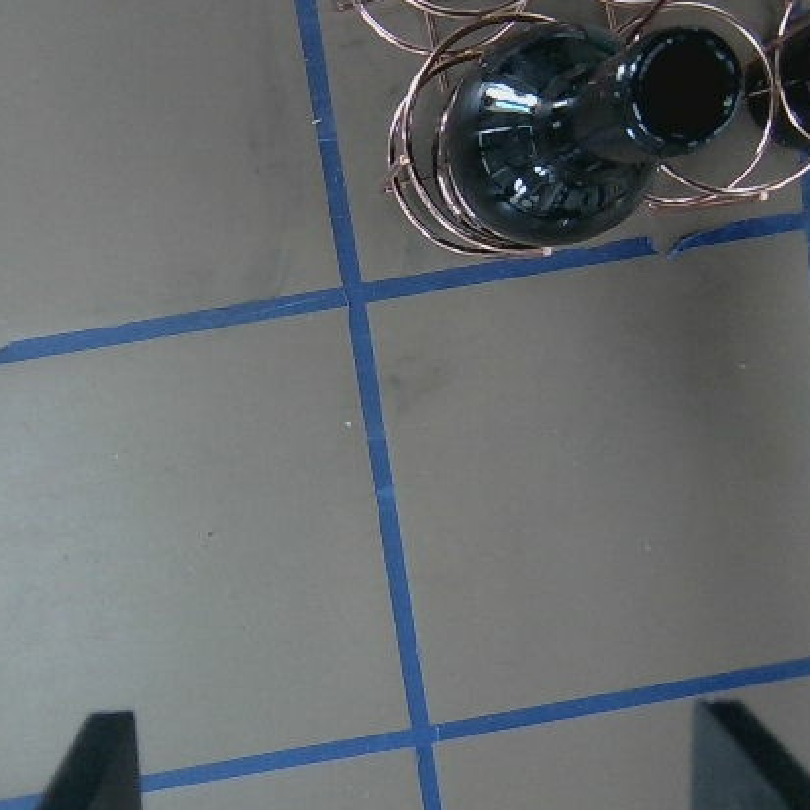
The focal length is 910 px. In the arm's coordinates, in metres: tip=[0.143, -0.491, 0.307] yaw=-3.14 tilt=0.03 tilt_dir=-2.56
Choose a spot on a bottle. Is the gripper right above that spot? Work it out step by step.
Bottle: at (561, 124)
Going straight down, the gripper lands at: (350, 459)
Offset right in the image ≈ 0.056 m
Offset up in the image ≈ 0.128 m
Image right, in the arm's axes = (cos(yaw), sin(yaw)) = (cos(-3.14), sin(-3.14)) = (-1.000, -0.002)
Image up, in the arm's axes = (-sin(yaw), cos(yaw)) = (0.002, -1.000)
Move = offset right * image right + offset up * image up = 0.056 * (-1.000, -0.002) + 0.128 * (0.002, -1.000) = (-0.056, -0.128) m
New position = tip + move = (0.143, -0.491) + (-0.056, -0.128) = (0.087, -0.619) m
Distance to move = sqrt((-0.056)^2 + (-0.128)^2) = 0.140 m
Lined up (within 0.02 m)? 0.140 >= 0.02, so no
